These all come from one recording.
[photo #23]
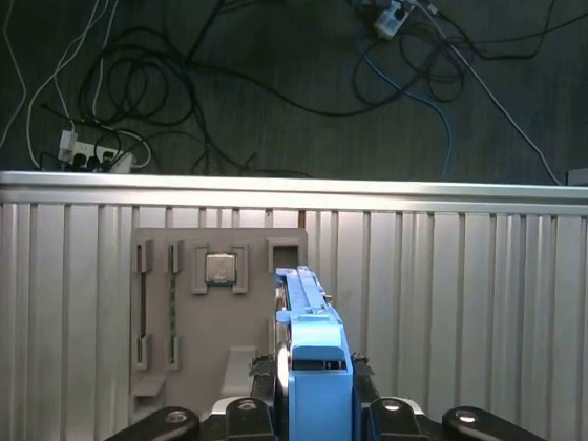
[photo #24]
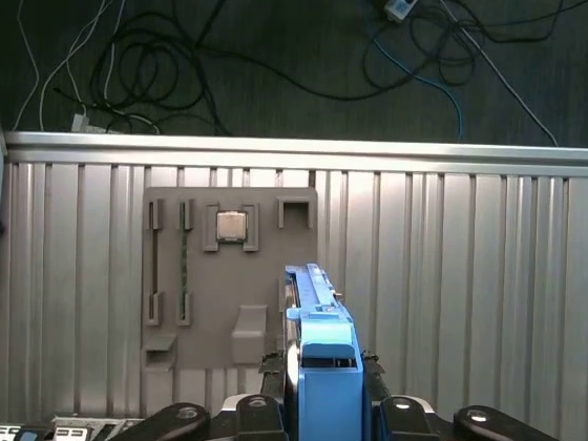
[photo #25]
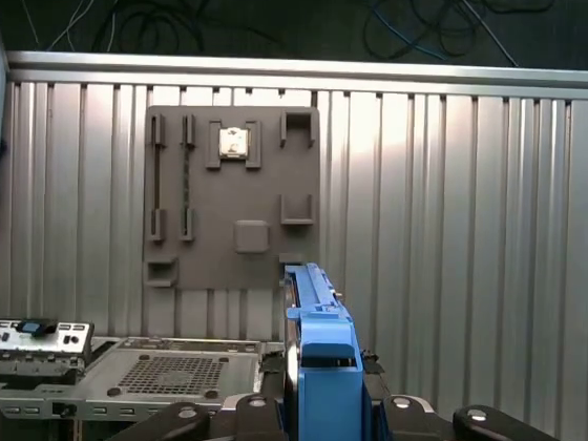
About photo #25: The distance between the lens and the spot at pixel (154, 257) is 0.46 m.
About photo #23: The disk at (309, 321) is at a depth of 0.15 m.
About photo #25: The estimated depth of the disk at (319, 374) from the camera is 0.13 m.
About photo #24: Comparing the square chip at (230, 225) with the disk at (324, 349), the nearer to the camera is the disk.
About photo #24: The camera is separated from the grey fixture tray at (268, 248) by 0.50 m.
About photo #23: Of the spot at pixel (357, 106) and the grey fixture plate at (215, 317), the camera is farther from the spot at pixel (357, 106).
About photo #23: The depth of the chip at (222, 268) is 0.48 m.
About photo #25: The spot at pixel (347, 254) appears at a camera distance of 0.51 m.
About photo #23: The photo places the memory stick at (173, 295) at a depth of 0.48 m.
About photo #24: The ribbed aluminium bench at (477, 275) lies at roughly 0.52 m from the camera.
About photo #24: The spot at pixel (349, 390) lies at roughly 0.13 m from the camera.
